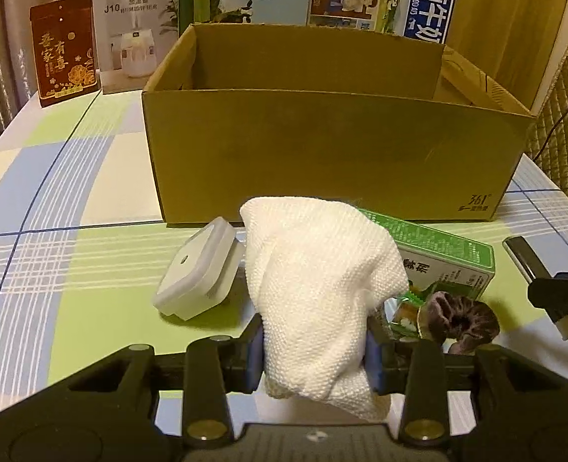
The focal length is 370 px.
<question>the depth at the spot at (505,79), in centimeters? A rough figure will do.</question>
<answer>82</answer>
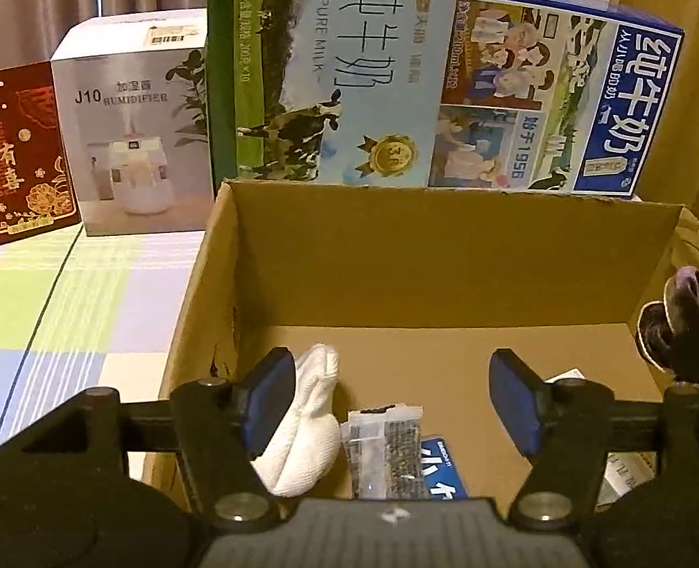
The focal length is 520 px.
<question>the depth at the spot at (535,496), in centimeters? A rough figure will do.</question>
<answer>6</answer>
